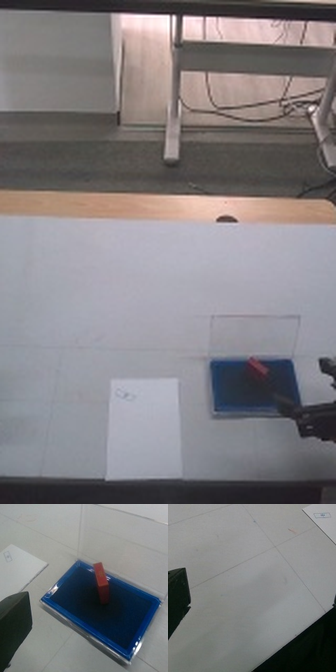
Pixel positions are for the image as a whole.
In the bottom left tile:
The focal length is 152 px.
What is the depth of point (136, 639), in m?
0.16
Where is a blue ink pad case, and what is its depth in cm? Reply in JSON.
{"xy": [100, 612], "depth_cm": 18.5}
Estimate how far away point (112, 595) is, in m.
0.20
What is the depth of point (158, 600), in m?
0.18
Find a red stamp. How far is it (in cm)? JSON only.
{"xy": [101, 583], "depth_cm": 15.8}
